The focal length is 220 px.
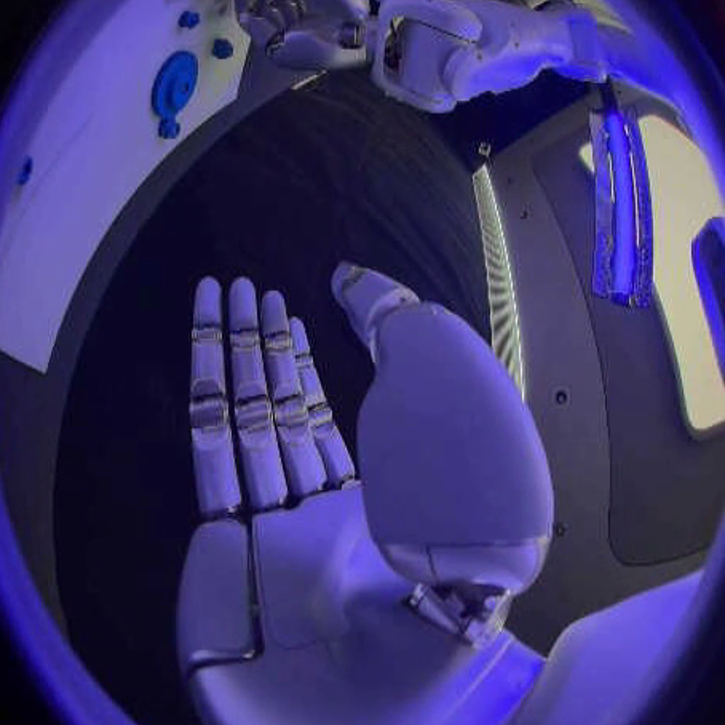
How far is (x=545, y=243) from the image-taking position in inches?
52.41

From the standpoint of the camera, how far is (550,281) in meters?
1.277

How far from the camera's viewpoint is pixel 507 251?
1.619 meters

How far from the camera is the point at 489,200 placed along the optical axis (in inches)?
68.63

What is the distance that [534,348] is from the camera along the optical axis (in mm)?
1309

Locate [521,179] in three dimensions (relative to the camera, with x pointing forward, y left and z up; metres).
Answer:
(1.543, -1.633, 1.505)

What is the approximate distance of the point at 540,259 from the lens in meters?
1.360

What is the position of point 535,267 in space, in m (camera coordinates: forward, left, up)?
(1.389, -1.450, 0.637)

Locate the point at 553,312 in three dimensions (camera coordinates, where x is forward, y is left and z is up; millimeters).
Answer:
(1231, -1441, 305)

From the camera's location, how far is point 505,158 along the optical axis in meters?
1.699

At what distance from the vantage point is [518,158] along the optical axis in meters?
1.571

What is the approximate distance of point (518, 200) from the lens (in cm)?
156.8
